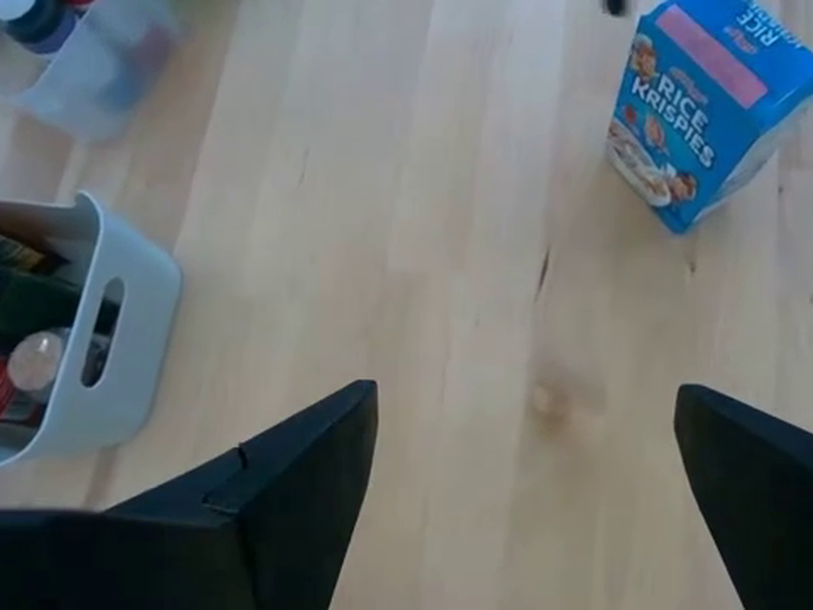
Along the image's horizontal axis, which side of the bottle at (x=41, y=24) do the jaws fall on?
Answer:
right
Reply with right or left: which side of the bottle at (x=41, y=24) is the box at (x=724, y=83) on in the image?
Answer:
right
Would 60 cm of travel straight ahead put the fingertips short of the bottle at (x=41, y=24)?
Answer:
nope
